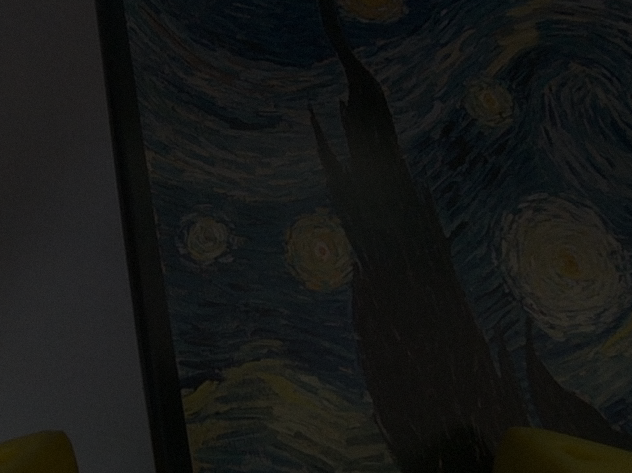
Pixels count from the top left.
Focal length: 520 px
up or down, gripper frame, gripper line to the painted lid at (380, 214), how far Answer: 0.037 m up
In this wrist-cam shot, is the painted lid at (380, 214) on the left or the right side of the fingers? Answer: Right
